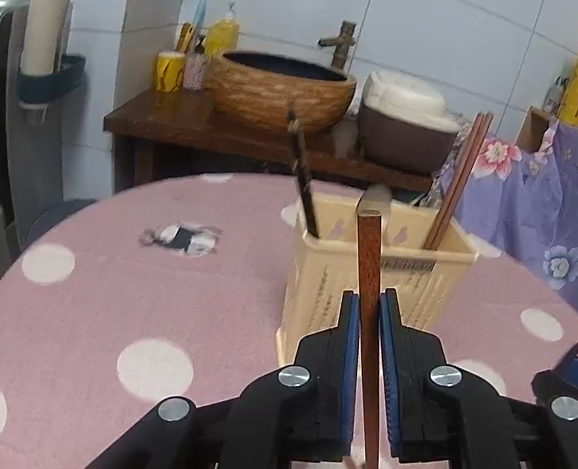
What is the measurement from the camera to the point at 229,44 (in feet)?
3.564

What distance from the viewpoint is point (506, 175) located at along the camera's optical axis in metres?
0.812

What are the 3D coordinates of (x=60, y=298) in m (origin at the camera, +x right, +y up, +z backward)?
(-0.247, -0.071, -0.360)

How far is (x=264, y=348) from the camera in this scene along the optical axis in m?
0.371

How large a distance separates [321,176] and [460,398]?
0.829 m

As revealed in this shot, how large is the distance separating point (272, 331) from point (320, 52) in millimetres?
1009

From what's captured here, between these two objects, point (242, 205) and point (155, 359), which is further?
point (242, 205)

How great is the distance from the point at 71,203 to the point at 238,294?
0.778 meters

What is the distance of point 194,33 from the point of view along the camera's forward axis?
3.496 feet

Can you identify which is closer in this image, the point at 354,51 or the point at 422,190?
the point at 422,190

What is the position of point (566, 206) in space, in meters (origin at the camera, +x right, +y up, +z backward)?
(0.794, 0.068, -0.917)

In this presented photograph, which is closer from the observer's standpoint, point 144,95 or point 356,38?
point 144,95

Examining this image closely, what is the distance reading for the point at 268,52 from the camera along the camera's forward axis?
114.3cm

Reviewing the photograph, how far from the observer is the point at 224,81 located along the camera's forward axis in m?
0.835

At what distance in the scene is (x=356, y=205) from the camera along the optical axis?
0.328 metres

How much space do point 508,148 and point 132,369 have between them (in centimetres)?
89.7

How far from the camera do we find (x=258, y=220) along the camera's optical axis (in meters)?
0.567
